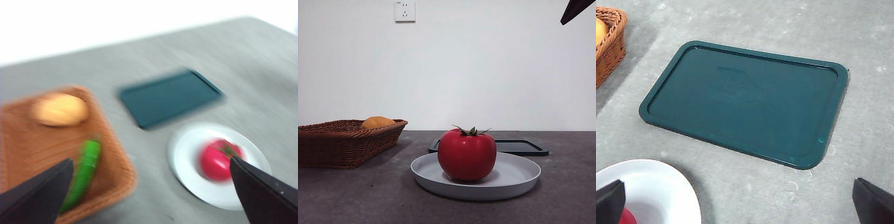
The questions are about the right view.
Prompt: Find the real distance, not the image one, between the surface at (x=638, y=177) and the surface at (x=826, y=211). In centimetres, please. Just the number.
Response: 22.4

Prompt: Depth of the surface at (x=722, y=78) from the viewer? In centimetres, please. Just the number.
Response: 45.5

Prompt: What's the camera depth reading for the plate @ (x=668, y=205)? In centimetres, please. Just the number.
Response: 35.2

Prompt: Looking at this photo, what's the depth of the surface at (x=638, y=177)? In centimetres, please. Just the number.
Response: 37.9

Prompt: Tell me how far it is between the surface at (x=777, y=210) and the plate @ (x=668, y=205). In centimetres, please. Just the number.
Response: 12.4

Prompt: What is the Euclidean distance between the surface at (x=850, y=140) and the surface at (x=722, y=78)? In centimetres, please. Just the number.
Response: 20.0

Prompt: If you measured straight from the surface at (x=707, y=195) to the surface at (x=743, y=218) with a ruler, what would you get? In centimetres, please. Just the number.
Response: 5.1

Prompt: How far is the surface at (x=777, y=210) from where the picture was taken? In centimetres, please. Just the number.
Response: 33.6

